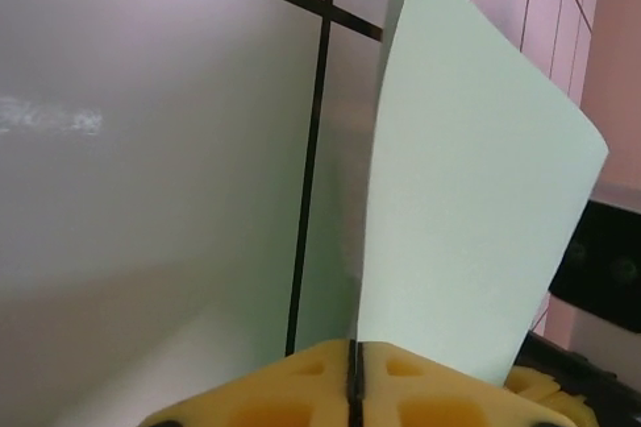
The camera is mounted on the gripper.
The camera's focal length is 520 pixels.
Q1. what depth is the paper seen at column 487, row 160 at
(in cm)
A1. 11.8

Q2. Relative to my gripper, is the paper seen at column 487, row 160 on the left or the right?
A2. right

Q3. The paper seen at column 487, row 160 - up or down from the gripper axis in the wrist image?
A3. up

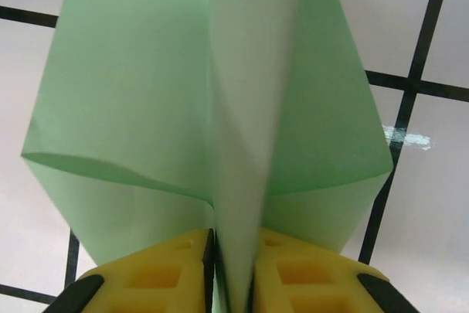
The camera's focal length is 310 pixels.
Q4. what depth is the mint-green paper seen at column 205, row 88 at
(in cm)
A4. 9.1

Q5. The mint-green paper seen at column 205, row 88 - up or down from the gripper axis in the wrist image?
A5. up

